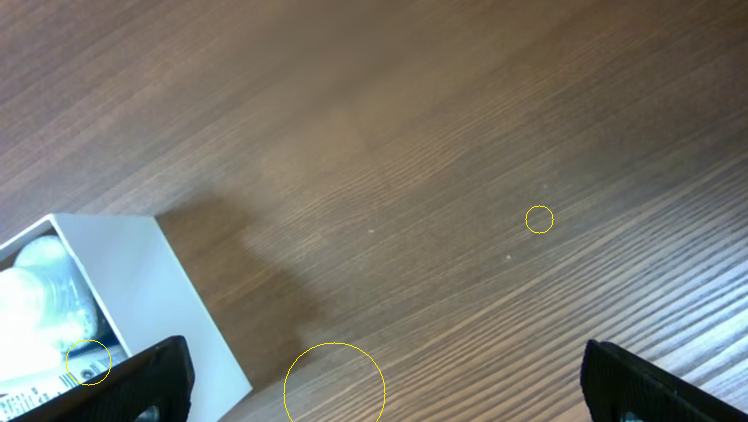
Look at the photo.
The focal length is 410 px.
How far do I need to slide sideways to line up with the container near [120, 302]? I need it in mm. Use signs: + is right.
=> -197
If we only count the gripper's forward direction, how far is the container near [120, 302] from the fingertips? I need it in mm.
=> 159
